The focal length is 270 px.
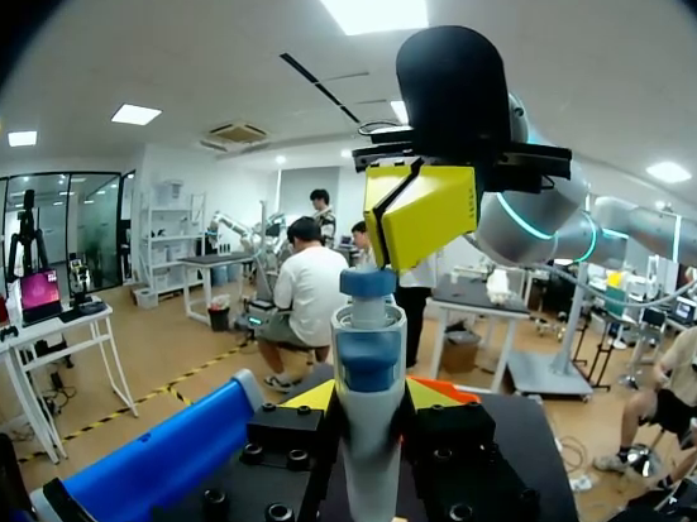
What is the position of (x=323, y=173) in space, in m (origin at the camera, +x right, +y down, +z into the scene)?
(-0.593, -1.998, 5.911)

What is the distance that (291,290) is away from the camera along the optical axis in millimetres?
1490

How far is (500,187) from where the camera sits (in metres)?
0.14

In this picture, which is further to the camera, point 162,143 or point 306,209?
point 306,209

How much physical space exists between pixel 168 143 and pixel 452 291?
478.5 centimetres

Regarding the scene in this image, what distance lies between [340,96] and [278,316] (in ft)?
7.76

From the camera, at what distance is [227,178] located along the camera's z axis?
5.15 m

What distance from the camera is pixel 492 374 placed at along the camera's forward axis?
2.05 meters

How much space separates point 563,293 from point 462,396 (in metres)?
3.96

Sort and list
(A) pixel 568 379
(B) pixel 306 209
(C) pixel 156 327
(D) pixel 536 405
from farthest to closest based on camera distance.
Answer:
(B) pixel 306 209 > (C) pixel 156 327 > (A) pixel 568 379 > (D) pixel 536 405

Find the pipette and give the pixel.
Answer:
(368, 458)

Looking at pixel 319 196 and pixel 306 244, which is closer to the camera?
pixel 306 244

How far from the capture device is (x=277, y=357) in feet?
5.69

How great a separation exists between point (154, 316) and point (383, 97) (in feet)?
12.76

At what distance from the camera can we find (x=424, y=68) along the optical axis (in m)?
0.13

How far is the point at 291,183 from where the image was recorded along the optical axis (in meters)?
6.24

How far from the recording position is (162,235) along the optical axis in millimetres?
3702

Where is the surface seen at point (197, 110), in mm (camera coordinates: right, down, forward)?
(-1894, -1896, 2575)
